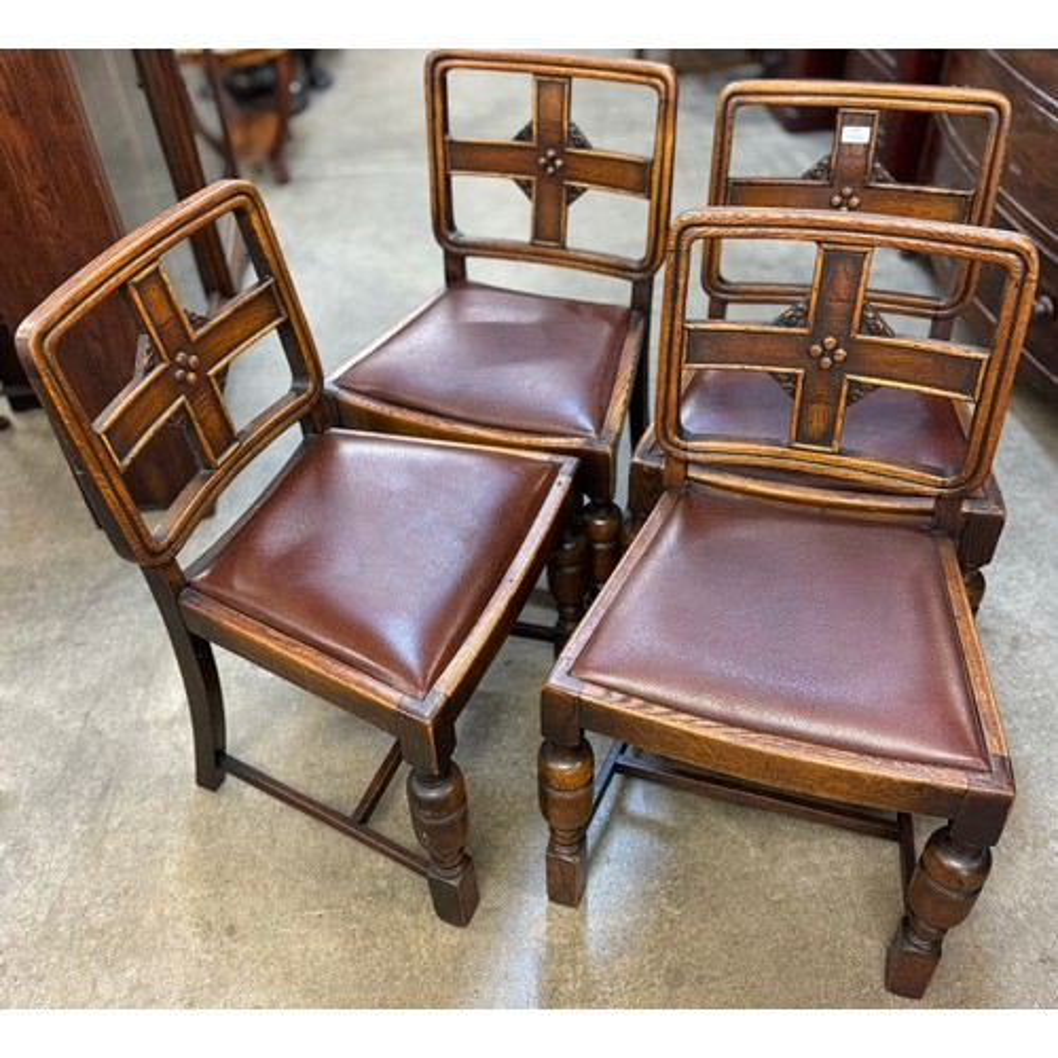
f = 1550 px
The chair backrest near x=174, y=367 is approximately 42 centimeters in width.
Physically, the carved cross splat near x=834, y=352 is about 32 centimeters in length.
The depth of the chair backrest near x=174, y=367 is 173 centimeters.
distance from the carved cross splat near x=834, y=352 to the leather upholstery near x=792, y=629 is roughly 31 centimeters
